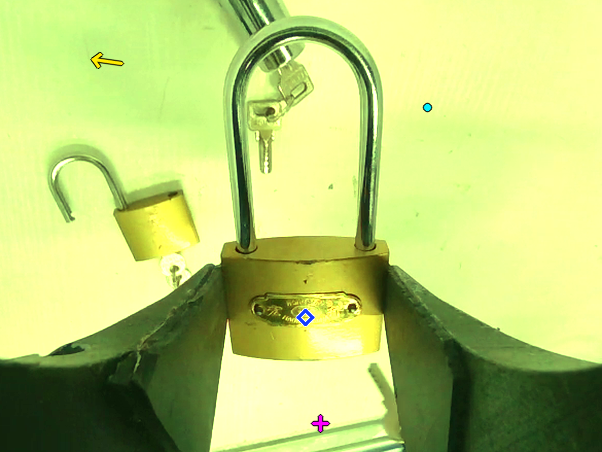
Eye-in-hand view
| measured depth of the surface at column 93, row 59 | 18cm |
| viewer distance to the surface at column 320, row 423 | 36cm |
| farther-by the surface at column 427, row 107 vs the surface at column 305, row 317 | 11cm |
